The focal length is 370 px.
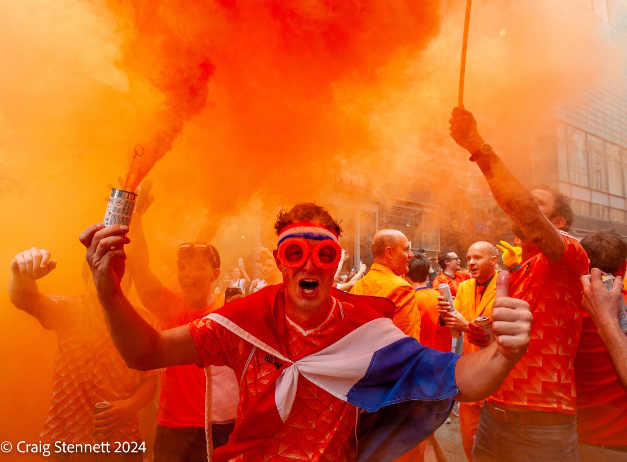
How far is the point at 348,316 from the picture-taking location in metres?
1.77

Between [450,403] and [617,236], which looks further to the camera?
[617,236]

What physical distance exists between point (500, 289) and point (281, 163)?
7.19 ft

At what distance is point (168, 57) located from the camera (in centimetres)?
266

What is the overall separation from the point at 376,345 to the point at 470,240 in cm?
452

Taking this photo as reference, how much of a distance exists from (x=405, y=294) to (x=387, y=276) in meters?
0.28

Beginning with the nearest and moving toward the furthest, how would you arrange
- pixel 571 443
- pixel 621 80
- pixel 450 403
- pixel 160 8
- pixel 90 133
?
1. pixel 450 403
2. pixel 571 443
3. pixel 160 8
4. pixel 90 133
5. pixel 621 80

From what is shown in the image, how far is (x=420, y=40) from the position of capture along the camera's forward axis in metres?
2.83

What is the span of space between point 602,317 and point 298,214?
5.06 ft

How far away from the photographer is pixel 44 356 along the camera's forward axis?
3.17 metres

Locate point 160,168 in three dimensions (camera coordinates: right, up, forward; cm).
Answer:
(-126, 51, 306)

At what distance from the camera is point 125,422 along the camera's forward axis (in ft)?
8.21

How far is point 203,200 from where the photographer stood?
329 centimetres

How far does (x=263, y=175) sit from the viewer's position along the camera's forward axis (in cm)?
321

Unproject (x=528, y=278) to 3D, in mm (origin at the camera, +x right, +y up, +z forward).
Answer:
(1235, -273, 2148)

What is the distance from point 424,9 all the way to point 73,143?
9.75 feet

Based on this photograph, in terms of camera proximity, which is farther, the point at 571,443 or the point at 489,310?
the point at 489,310

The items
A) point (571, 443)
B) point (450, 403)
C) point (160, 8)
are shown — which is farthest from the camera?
point (160, 8)

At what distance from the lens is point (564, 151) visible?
474 centimetres

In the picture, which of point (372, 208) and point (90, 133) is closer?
point (90, 133)

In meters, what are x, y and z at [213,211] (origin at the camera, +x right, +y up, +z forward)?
(-0.88, 0.17, 3.30)

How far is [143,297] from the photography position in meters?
2.62

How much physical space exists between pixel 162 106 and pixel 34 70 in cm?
120
